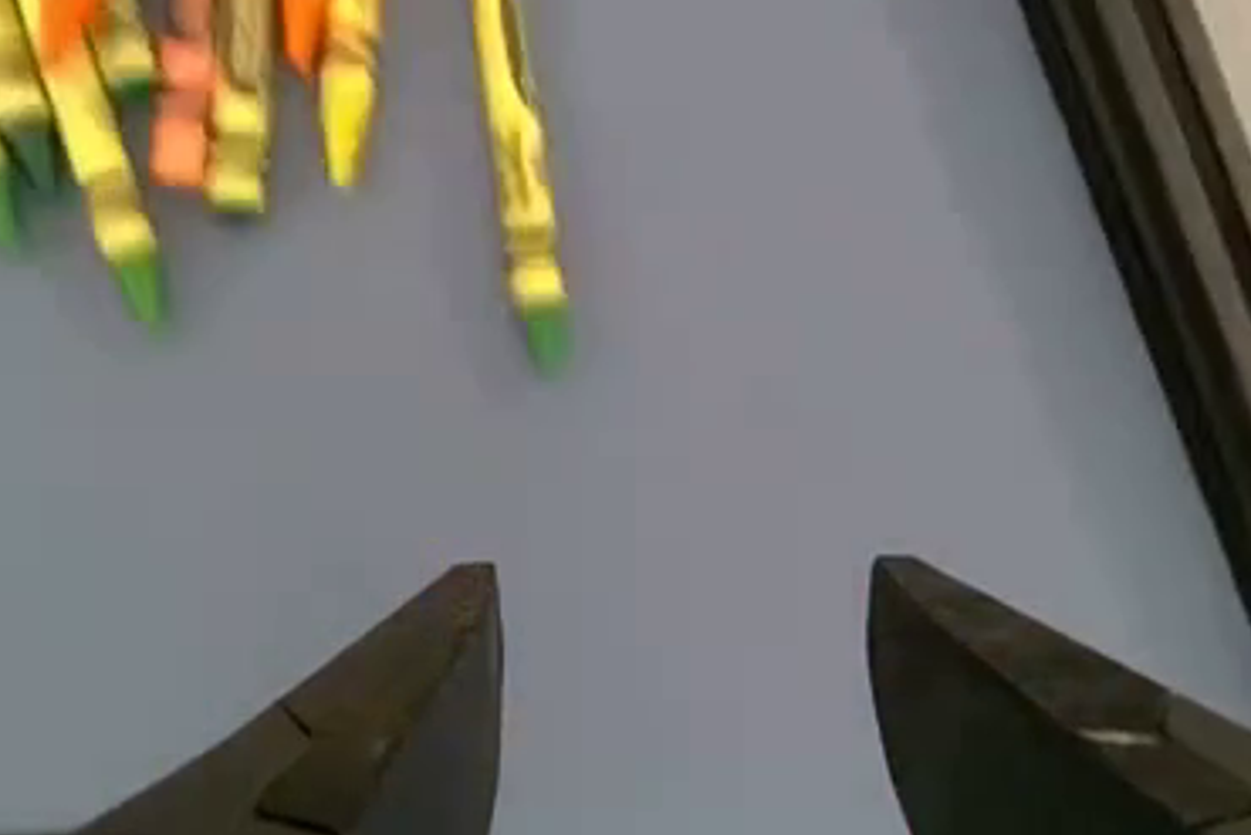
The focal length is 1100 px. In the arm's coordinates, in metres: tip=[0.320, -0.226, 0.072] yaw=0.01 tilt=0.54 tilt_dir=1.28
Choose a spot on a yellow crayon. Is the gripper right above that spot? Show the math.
Yellow crayon: pixel (103, 167)
Going straight down, the gripper lands at: (563, 620)
Gap right in the image ≈ -0.072 m
Gap up in the image ≈ 0.068 m
Image right, in the arm's axes = (cos(yaw), sin(yaw)) = (cos(0.01), sin(0.01)) = (1.000, 0.010)
Image up, in the arm's axes = (-sin(yaw), cos(yaw)) = (-0.010, 1.000)
Move = gap right × image right + gap up × image up = -0.072 × (1.000, 0.010) + 0.068 × (-0.010, 1.000) = (-0.073, 0.067) m
Target = tip + move = (0.320, -0.226) + (-0.073, 0.067) = (0.247, -0.159) m
Distance to move = √((-0.073)² + 0.067²) = 0.099 m
Lined up (within 0.02 m)? 0.099 ≥ 0.02, so no
